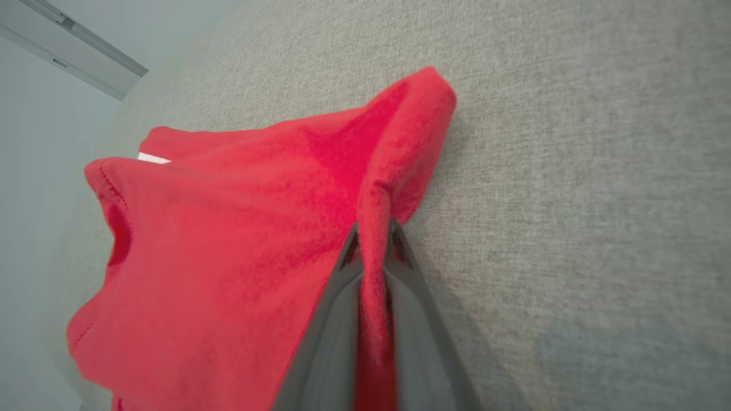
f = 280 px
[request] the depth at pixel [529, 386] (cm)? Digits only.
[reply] 7.6
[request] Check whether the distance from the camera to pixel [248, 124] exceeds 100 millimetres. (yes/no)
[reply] yes
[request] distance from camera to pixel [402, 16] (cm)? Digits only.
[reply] 14.7
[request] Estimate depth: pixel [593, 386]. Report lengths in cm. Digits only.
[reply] 7.0
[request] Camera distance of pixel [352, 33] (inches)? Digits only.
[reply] 6.5
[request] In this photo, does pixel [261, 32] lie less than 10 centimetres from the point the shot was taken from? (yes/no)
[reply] no
